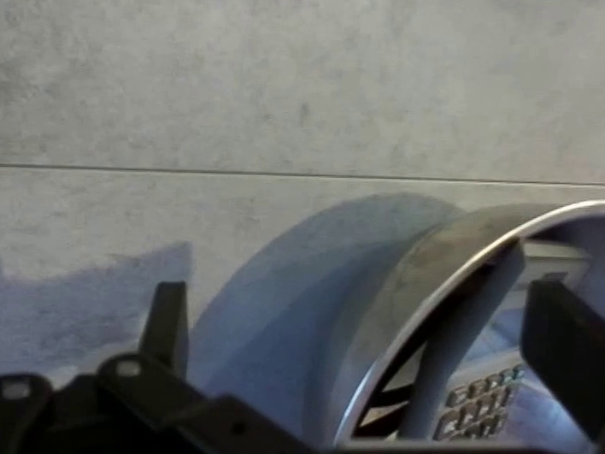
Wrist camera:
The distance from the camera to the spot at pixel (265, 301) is 27.4cm.
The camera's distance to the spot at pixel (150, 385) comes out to 10.7cm.
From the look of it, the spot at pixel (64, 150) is 20.4cm from the camera.
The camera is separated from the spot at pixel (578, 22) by 30.8cm.
